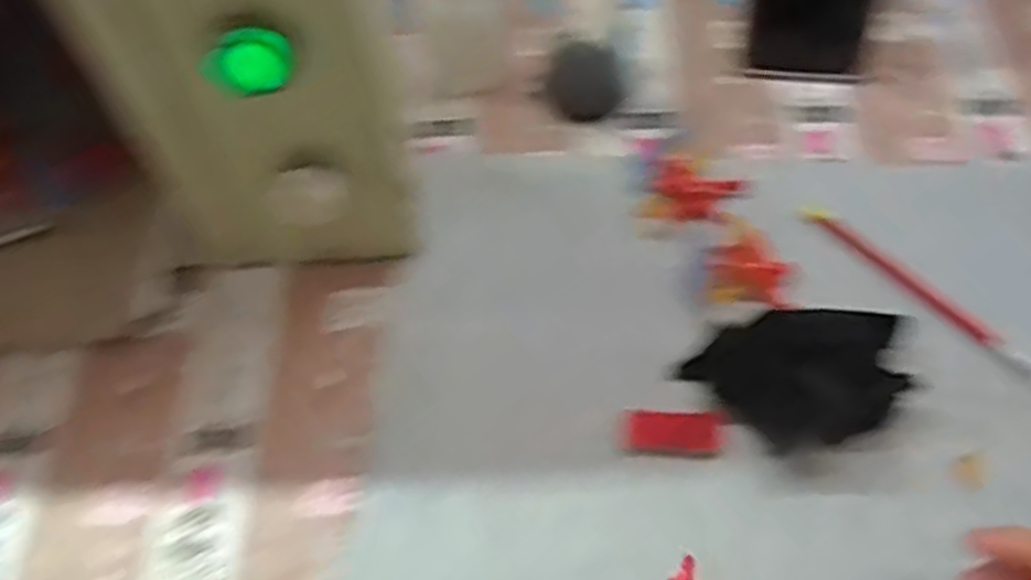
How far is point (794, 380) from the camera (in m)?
0.379
